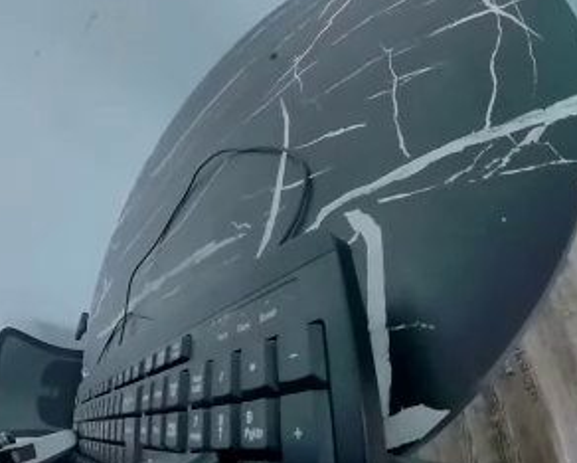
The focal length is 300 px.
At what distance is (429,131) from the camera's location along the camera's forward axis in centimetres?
15.2

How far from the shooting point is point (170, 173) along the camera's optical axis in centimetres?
48.8

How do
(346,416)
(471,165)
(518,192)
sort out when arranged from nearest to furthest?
1. (346,416)
2. (518,192)
3. (471,165)

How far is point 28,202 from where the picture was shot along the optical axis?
0.828 m

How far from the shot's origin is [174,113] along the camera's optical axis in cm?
75.0

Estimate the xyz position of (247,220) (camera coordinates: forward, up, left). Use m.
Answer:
(0.233, 0.009, 0.031)

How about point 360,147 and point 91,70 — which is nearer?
point 360,147

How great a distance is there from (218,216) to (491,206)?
219 mm

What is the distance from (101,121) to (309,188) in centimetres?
77.5

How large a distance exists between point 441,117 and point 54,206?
110.3 cm

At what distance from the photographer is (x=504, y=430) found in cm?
49.6

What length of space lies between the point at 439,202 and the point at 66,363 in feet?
5.483

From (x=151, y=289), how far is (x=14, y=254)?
1.114 meters

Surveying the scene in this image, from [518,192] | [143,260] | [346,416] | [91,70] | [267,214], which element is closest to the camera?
[346,416]

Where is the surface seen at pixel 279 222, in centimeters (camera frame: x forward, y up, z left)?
(20.3, 0.6, 0.6)

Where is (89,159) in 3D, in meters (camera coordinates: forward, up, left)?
(0.787, 0.230, 0.559)

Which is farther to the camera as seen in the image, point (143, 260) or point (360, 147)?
point (143, 260)

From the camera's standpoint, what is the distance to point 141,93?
702mm

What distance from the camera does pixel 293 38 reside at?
38.7 centimetres

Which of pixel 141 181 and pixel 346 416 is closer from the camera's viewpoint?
pixel 346 416

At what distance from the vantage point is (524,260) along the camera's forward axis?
0.297ft

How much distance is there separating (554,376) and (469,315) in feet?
2.424

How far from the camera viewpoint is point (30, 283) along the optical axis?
107.7cm
